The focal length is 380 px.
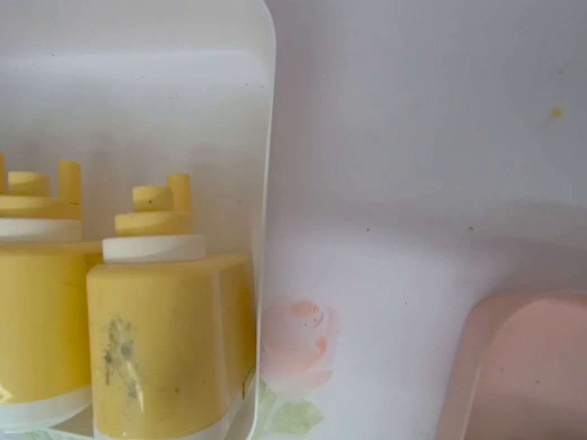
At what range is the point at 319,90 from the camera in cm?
18.7

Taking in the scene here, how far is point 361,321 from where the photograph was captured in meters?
0.185

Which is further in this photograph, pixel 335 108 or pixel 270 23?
pixel 335 108

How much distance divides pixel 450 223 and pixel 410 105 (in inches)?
2.09

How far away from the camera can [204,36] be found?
18.7cm

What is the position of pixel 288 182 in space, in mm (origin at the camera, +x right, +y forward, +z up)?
(-4, 188, 16)

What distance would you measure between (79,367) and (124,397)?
0.033 m

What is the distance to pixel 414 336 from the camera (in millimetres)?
183

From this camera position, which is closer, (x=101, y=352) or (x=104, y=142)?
(x=101, y=352)

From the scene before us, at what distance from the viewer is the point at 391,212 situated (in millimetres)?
184

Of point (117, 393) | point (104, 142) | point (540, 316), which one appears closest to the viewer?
point (117, 393)

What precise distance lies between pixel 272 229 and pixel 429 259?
0.074 metres

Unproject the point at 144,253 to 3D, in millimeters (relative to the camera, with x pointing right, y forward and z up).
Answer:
(-48, 116, -10)

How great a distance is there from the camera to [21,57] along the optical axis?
7.89 inches

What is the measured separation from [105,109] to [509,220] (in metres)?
0.203

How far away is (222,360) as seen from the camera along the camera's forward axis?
4.90 inches

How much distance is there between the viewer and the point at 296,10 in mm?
188

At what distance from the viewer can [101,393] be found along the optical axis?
10.6cm

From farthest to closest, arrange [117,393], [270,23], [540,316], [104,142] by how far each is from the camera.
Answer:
[104,142], [540,316], [270,23], [117,393]

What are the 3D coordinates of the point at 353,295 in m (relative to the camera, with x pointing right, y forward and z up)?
(0.028, 0.185, -0.035)

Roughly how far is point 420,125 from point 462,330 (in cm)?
9.0

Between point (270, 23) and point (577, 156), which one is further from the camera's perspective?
point (577, 156)

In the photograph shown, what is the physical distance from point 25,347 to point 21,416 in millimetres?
23
